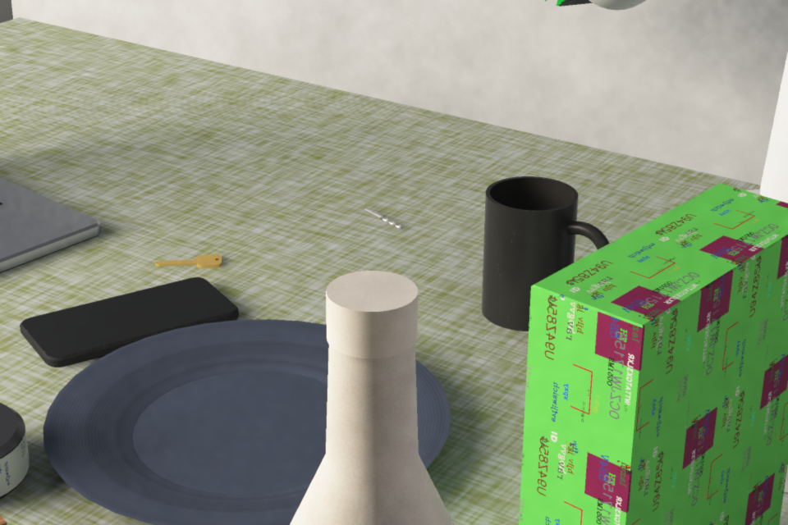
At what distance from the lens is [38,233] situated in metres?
1.220

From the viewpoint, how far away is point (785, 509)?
2.925 ft

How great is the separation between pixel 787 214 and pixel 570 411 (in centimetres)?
16.2

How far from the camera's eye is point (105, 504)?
0.864m

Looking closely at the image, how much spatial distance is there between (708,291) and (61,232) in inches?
27.28

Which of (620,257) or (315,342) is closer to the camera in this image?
(620,257)

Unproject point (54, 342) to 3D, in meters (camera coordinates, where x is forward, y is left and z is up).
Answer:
(1.059, 0.243, -0.057)

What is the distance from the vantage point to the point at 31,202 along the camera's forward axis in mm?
1279

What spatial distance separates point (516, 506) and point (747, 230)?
10.04 inches

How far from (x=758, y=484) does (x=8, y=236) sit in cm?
68.1

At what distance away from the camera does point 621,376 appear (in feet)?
2.130

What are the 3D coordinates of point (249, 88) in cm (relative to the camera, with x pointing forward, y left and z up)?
(159.5, 15.5, 18.8)

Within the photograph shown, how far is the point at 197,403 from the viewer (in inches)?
39.05

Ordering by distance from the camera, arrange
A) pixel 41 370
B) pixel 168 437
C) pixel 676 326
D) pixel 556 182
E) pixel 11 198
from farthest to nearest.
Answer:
pixel 11 198 → pixel 556 182 → pixel 41 370 → pixel 168 437 → pixel 676 326

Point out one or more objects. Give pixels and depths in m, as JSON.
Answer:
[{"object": "plate", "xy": [209, 423], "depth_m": 0.968}, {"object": "mug", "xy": [527, 243], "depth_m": 1.065}]

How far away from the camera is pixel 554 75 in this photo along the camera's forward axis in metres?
1.436

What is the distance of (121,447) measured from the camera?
0.938m

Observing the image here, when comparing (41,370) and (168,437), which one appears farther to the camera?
(41,370)
